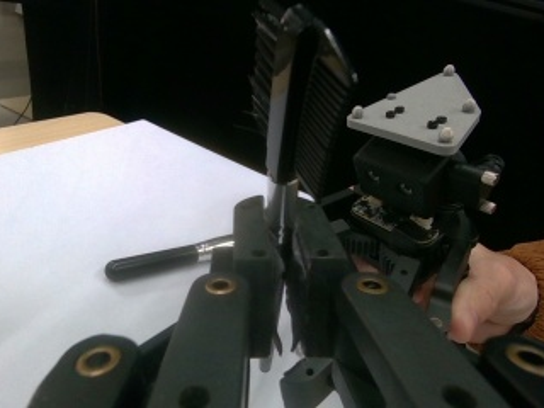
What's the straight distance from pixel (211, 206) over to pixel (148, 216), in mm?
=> approx 79 mm
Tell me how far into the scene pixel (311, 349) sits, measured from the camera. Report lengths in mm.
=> Pixel (311, 349) sits about 83 mm away.
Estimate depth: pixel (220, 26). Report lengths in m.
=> Pixel (220, 26) sits about 0.988 m away.
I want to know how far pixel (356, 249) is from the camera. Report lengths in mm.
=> I'd estimate 213 mm.
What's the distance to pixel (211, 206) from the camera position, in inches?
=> I'd say 16.7 in.
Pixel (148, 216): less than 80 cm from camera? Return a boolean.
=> true
